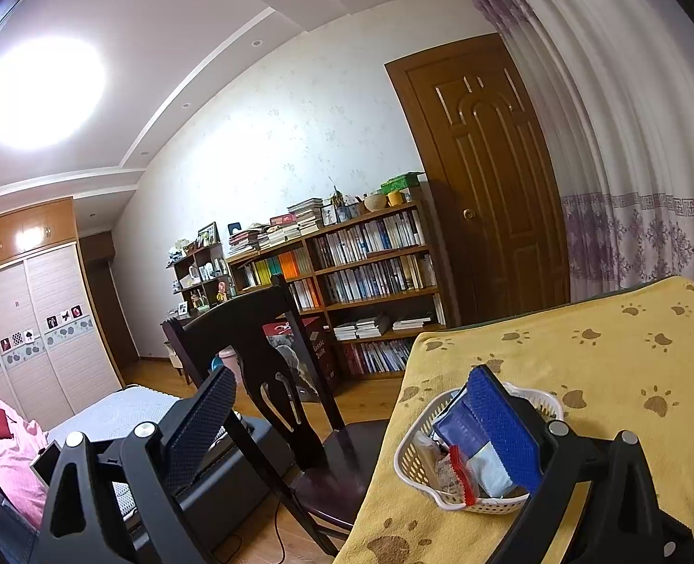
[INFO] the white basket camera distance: 0.27 m
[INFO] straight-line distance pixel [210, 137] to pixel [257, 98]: 0.69 m
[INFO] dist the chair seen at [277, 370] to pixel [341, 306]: 1.24 m
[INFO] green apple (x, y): not visible
